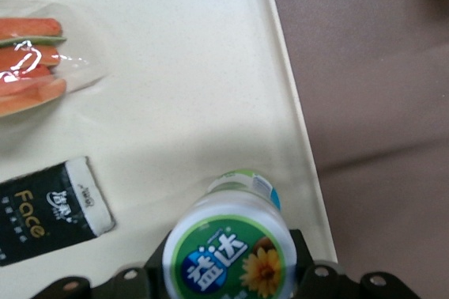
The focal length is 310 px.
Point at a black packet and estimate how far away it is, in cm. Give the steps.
Pixel: (49, 208)
Edges: (34, 172), (59, 249)
Span in pixels = √((59 − 34)² + (249 − 172)²) = 81 px
True span ≈ 5.3 cm
Depth = focal length × true span / span in pixels = 310 × 5.3 / 81 = 20.3 cm
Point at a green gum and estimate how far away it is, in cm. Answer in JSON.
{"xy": [227, 260], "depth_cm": 12.3}
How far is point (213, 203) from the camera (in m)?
0.125
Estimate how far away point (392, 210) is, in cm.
21.2
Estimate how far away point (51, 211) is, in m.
0.191
